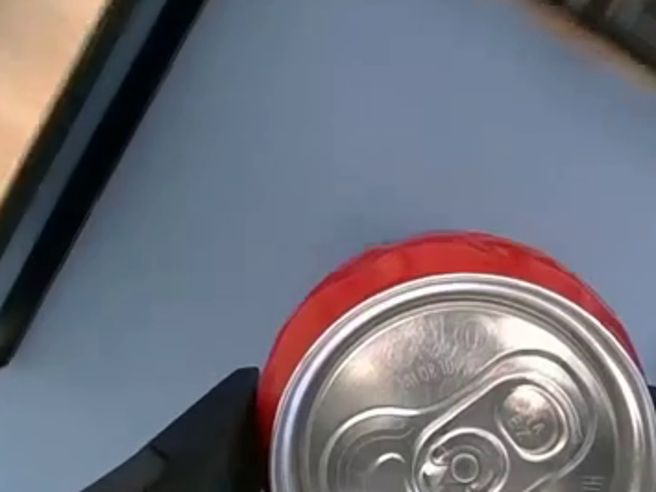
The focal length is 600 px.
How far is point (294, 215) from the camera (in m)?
0.210
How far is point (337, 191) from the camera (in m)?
0.209
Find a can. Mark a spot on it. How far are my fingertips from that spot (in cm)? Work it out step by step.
Where the fingertips would meet: at (455, 413), depth ≈ 10.9 cm
Can: at (457, 413), depth ≈ 8.6 cm
Forward = object depth - fingertip depth = 8.6 - 10.9 = -2.3 cm
Right of the fingertips ≈ -0.2 cm
Down from the fingertips ≈ -0.4 cm
Straight-line distance = √(forward² + right² + down²) = √((-2.3)² + (-0.2)² + (-0.4)²) = 2.3 cm
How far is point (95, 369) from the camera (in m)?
0.217
